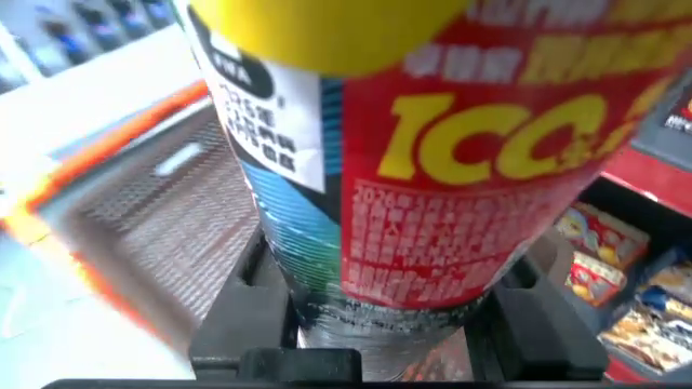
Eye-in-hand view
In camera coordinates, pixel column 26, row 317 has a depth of 115.3 cm.
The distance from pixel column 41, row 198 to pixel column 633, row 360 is 99.5 cm.
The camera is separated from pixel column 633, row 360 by 65.5 cm.
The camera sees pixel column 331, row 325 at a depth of 7.8 cm.
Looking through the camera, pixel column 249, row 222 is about 52.7 cm away.
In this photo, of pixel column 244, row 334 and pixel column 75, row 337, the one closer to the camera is pixel column 244, row 334.
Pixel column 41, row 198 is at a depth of 47.3 cm.
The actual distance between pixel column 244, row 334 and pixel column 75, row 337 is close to 135.2 cm.
